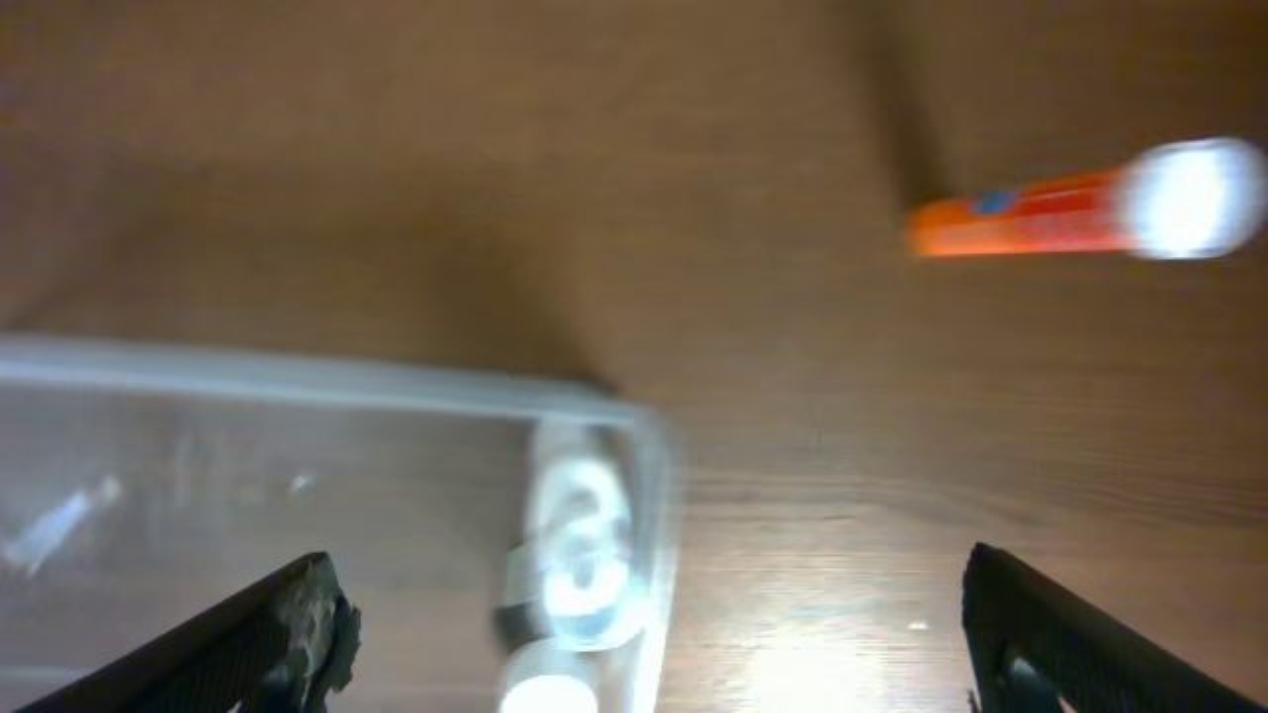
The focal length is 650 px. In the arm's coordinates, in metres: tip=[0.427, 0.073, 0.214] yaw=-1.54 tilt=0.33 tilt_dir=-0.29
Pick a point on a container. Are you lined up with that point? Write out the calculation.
Container: pixel (205, 462)
Spot straight below the gripper: (580, 375)
Error right in the image ≈ -0.177 m
Error up in the image ≈ -0.041 m
Image right, in the arm's axes = (cos(yaw), sin(yaw)) = (cos(-1.54), sin(-1.54)) = (0.031, -1.000)
Image up, in the arm's axes = (-sin(yaw), cos(yaw)) = (1.000, 0.031)
Move = error right · image right + error up · image up = -0.177 · (0.031, -1.000) + (-0.041) · (1.000, 0.031) = (-0.046, 0.176) m
Target = tip + move = (0.427, 0.073) + (-0.046, 0.176) = (0.381, 0.249) m
Distance to move = √((-0.046)² + 0.176²) = 0.182 m
Lined up (within 0.02 m)? 0.182 ≥ 0.02, so no
